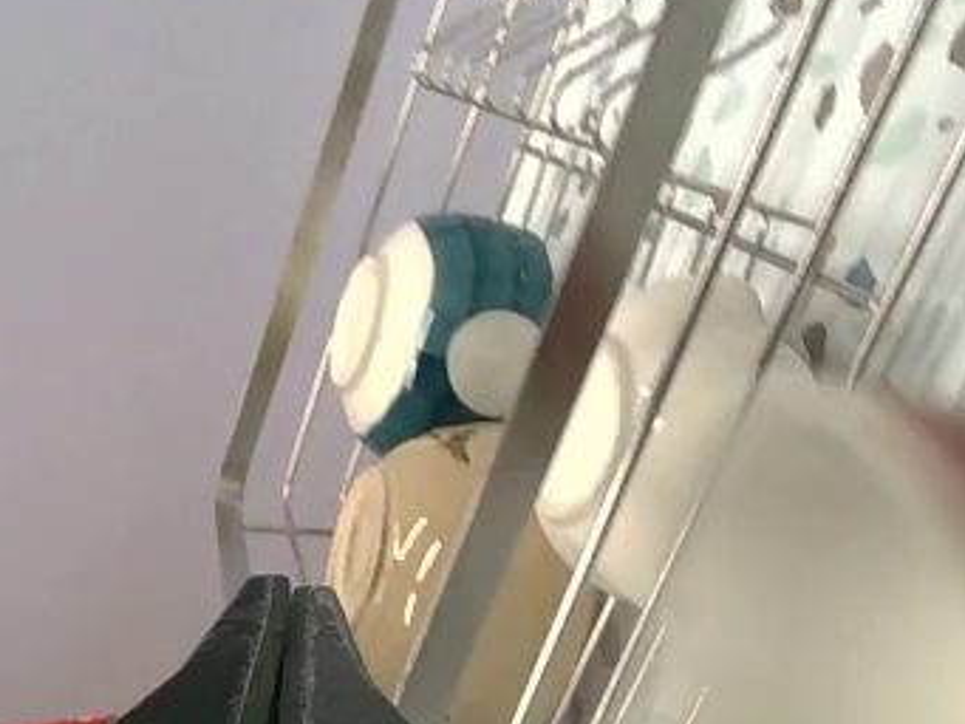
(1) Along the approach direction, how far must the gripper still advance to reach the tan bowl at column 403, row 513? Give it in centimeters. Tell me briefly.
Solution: Estimated 14 cm.
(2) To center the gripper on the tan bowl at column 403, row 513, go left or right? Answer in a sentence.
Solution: I'm going with right.
